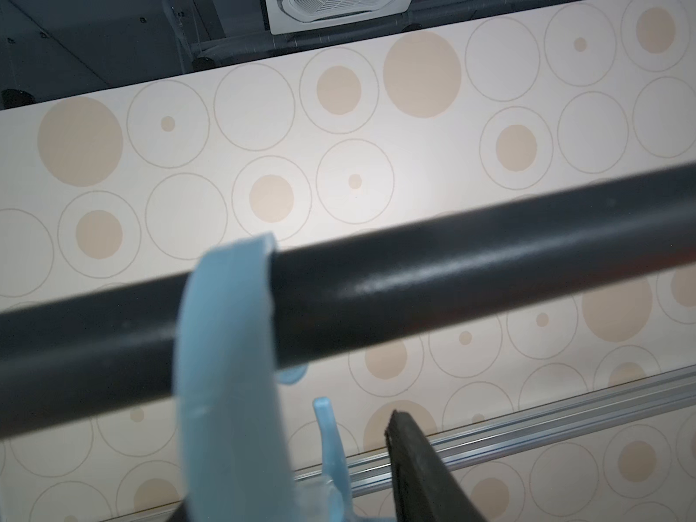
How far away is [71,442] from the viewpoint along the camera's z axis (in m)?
0.35

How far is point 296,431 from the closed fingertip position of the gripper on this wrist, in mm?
340

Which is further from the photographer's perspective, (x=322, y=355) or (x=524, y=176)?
(x=524, y=176)

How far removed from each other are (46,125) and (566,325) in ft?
2.38

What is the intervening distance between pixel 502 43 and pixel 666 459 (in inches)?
23.76

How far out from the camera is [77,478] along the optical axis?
0.35 meters

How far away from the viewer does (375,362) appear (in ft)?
1.31

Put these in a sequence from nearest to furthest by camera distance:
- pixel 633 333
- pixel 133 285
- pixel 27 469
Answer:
pixel 133 285
pixel 27 469
pixel 633 333

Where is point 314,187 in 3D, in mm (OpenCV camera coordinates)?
(-46, -89, 378)

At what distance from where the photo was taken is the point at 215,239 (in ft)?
1.19

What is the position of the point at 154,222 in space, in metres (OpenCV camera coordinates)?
(-0.247, -0.046, 0.352)

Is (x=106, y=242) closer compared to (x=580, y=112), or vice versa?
(x=106, y=242)

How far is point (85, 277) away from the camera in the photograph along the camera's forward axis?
1.123ft

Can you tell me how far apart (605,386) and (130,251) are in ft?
2.21

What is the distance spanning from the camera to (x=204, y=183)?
0.36 meters

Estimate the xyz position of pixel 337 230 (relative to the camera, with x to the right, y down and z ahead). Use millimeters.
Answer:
(-15, -37, 383)

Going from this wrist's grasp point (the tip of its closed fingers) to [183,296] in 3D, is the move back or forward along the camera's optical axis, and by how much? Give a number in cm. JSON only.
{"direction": "back", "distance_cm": 3.9}

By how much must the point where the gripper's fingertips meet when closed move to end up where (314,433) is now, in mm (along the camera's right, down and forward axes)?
(-39, 166, 295)

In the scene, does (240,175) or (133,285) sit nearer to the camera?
(133,285)

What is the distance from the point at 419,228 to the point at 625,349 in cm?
55.1

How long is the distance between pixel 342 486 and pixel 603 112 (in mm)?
545

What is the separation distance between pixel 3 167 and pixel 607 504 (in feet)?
3.03

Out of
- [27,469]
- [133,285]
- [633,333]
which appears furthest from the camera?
[633,333]

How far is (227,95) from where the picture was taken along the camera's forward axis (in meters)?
0.36

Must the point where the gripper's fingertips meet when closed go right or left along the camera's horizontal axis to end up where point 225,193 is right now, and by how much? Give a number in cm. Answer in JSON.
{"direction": "left", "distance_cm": 15.1}

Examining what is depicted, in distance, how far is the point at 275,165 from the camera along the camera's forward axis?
0.37 meters

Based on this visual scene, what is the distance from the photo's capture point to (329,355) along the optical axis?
61 millimetres
